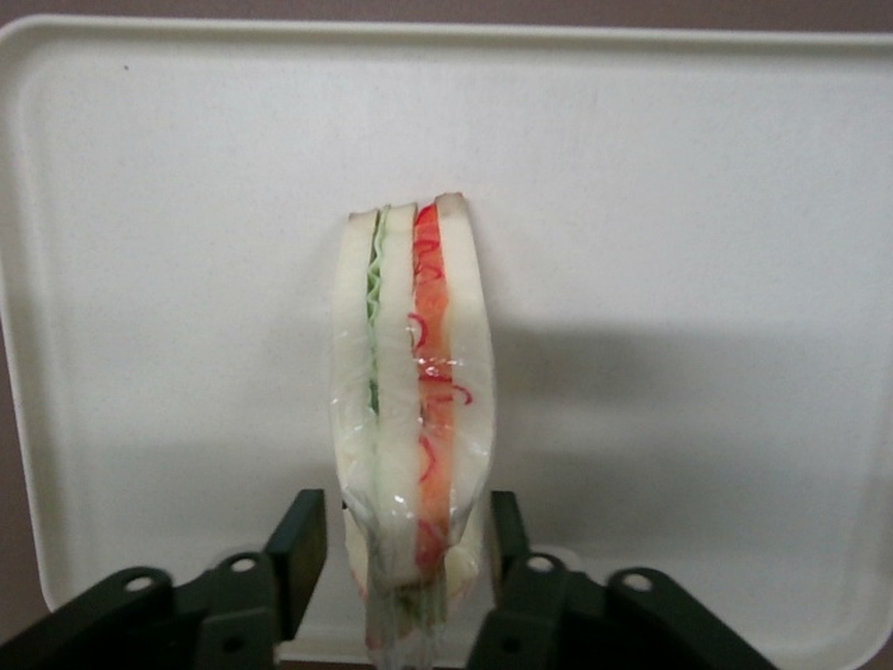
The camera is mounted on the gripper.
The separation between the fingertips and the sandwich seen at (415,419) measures 3.3 centimetres.
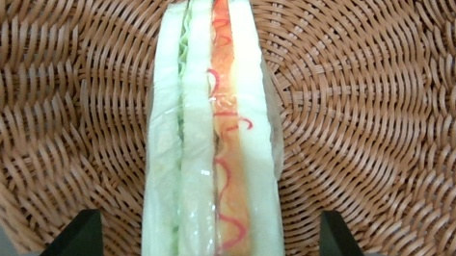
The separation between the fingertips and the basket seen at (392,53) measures 14.0 centimetres.
